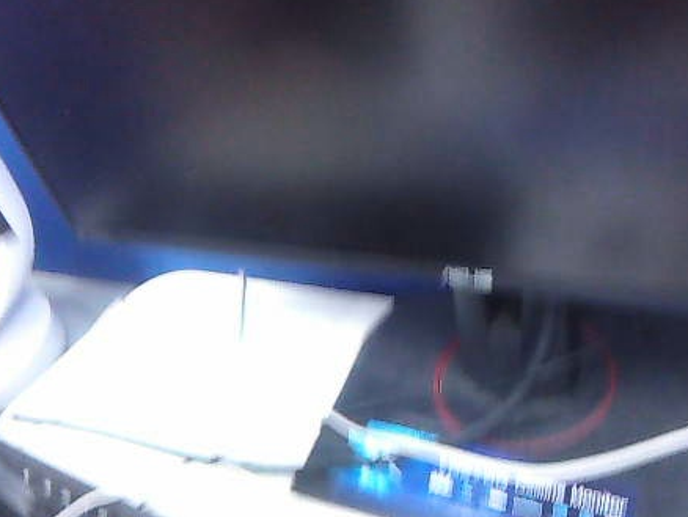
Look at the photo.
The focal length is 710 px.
closest to lens, the spot at x=280, y=428 or the spot at x=165, y=189 ... The spot at x=165, y=189
Euclidean distance the spot at x=165, y=189 to the spot at x=556, y=36 ... 26 centimetres
spatial distance the spot at x=69, y=18 to the spot at x=409, y=503 ... 33 centimetres
est. distance the spot at x=280, y=428 to the spot at x=104, y=304 ... 35 centimetres
depth separation the spot at x=556, y=36 to the spot at x=409, y=503 ... 16 centimetres
